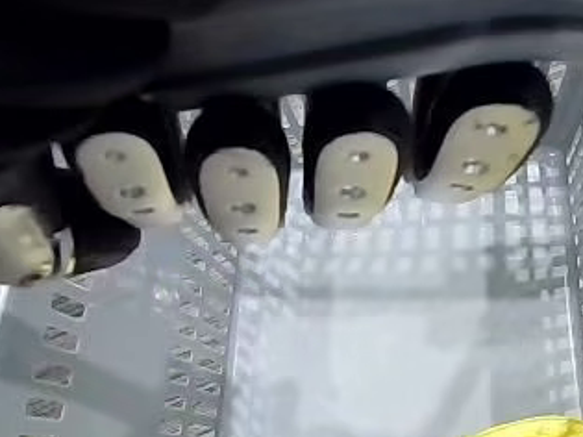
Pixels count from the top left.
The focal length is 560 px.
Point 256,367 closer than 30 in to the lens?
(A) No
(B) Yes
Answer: (B)
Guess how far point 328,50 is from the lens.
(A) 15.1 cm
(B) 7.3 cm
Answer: (B)
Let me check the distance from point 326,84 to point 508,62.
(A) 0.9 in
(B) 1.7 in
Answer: (A)
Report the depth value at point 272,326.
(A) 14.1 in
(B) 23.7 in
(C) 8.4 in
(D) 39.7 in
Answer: (A)
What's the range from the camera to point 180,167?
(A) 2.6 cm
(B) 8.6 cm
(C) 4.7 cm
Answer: (B)
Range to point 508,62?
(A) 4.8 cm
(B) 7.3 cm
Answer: (B)
